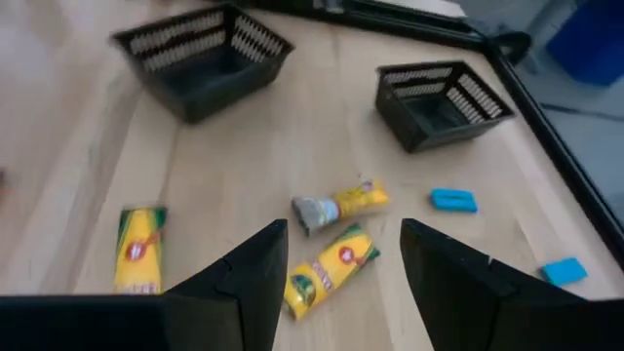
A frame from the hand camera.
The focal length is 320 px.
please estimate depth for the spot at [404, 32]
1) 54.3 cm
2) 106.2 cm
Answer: 1
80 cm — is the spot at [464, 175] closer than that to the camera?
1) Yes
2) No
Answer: 1
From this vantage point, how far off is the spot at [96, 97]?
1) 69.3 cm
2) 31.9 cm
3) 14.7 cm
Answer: 2
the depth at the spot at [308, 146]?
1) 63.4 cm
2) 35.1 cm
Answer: 2
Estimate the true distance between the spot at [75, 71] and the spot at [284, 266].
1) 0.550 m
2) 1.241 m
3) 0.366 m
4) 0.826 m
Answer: 3
